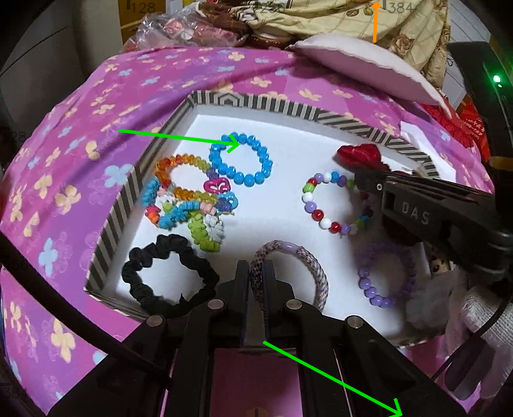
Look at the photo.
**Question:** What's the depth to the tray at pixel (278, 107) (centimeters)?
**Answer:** Around 20.1 centimeters.

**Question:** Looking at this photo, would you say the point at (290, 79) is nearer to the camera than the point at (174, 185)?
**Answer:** No

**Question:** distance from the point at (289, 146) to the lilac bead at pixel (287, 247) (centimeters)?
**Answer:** Looks like 11.6 centimeters.

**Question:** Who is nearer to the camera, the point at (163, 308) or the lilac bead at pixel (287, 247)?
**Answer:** The point at (163, 308) is in front.

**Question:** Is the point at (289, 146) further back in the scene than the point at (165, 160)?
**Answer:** Yes

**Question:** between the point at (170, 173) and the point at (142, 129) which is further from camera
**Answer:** The point at (142, 129) is deeper.

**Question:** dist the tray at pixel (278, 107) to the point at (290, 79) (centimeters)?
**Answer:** approx 18.4 centimeters

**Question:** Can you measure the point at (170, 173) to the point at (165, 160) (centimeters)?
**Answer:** They're about 1.4 centimeters apart.

